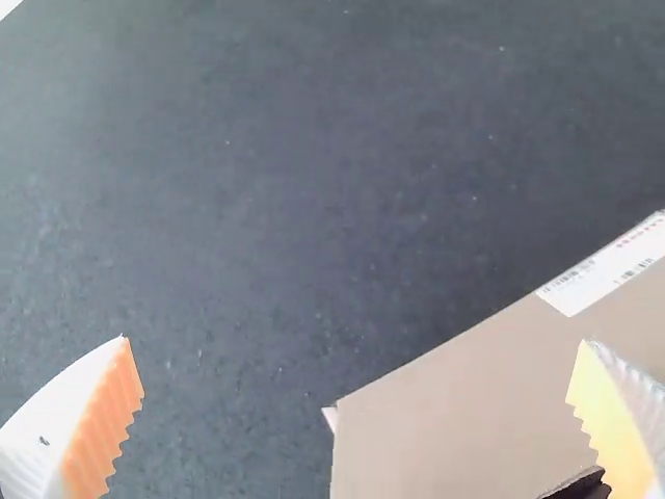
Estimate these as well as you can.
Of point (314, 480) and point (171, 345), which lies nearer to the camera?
point (314, 480)
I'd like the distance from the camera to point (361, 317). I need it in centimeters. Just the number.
33.5
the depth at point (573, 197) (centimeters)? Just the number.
32.6
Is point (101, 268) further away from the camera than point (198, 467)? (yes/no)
yes
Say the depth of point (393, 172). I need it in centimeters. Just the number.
36.0
